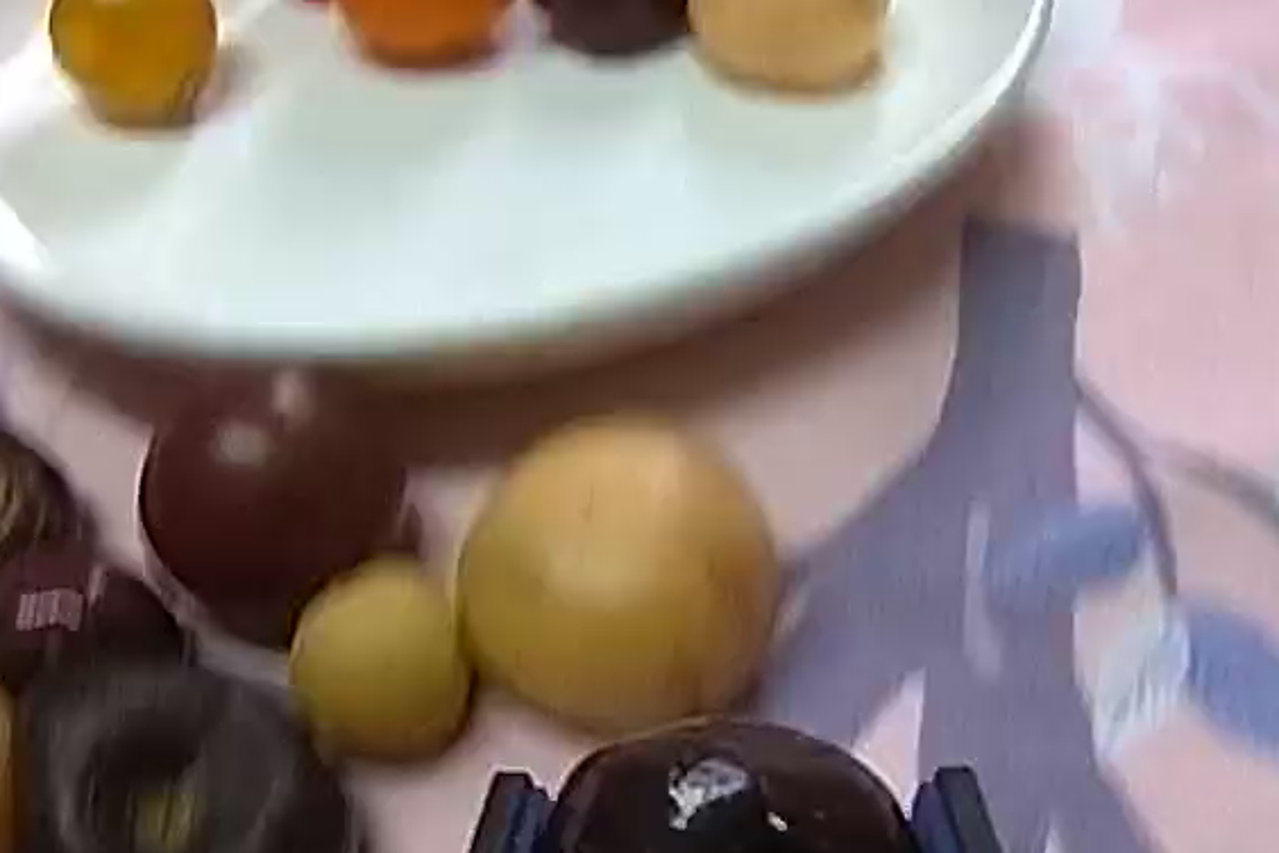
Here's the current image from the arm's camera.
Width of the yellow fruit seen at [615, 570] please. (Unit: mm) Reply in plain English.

In reality, the yellow fruit seen at [615, 570] is 44 millimeters wide.

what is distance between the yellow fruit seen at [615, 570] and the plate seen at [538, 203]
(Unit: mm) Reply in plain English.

As the crow flies, the yellow fruit seen at [615, 570] to the plate seen at [538, 203] is 107 millimeters.

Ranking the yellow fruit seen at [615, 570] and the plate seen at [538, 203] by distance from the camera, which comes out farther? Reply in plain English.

Looking at the yellow fruit seen at [615, 570] and the plate seen at [538, 203], the one further back is the plate.

